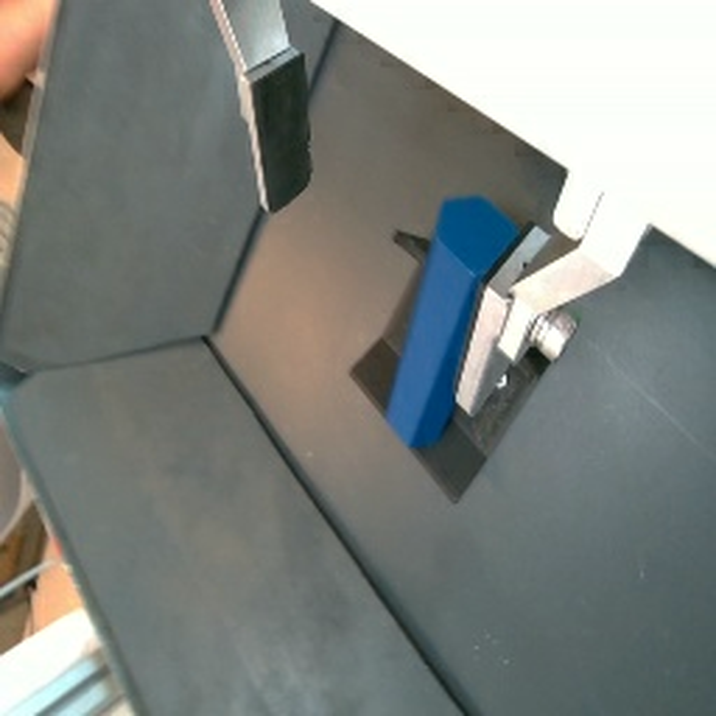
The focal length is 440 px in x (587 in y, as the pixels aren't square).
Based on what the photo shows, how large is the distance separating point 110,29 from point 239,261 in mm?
192

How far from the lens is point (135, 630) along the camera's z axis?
15.73 inches

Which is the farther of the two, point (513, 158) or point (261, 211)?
point (261, 211)

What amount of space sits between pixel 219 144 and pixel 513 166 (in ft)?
0.89

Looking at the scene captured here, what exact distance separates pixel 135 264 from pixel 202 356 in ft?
0.34

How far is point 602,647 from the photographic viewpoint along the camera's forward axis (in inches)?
12.75

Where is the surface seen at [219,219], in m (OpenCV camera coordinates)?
(-0.135, -0.108, 0.452)

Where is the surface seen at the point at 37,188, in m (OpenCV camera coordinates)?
(-0.306, -0.125, 0.424)

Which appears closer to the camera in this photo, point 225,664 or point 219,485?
point 225,664

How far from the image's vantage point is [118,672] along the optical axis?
0.39 metres

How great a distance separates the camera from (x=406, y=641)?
15.53 inches

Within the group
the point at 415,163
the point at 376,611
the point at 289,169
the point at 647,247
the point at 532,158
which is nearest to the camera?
the point at 289,169

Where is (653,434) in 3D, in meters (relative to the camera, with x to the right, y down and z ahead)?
(0.209, 0.040, 0.299)

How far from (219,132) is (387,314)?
20.9cm

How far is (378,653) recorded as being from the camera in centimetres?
39.2

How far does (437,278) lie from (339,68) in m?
0.23

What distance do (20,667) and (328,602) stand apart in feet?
0.95

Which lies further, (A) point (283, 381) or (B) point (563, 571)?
(A) point (283, 381)

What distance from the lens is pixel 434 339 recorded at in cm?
26.9

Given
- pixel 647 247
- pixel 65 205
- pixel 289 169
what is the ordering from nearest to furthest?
pixel 289 169 < pixel 647 247 < pixel 65 205

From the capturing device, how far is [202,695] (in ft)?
1.25

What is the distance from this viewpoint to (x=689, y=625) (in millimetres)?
296

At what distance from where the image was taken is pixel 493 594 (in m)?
0.36
